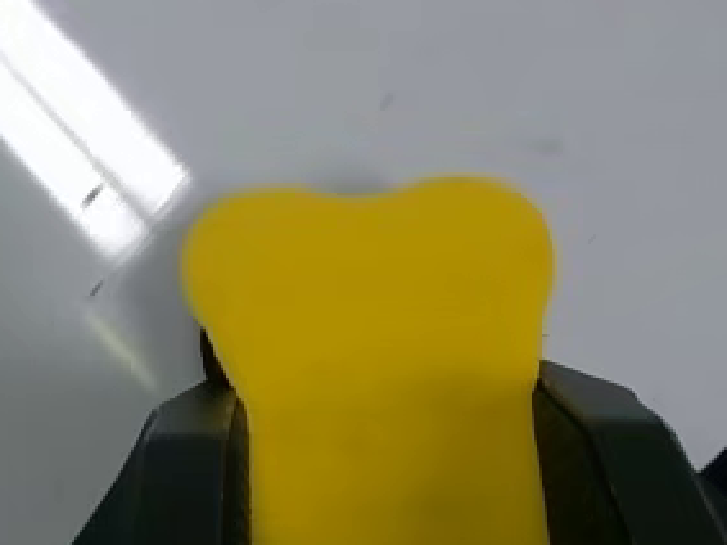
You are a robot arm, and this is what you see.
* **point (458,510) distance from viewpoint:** 8.7 cm
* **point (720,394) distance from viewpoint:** 11.9 cm
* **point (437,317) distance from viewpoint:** 9.5 cm
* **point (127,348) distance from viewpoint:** 10.4 cm
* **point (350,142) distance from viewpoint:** 11.6 cm
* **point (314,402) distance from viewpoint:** 9.1 cm
